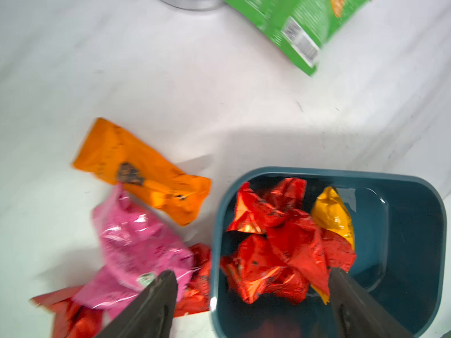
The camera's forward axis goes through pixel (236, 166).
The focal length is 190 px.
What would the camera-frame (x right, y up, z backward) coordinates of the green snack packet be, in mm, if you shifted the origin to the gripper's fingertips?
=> (55, 180, -88)
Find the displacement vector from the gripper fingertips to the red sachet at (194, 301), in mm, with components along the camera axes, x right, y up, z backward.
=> (-47, -75, -94)
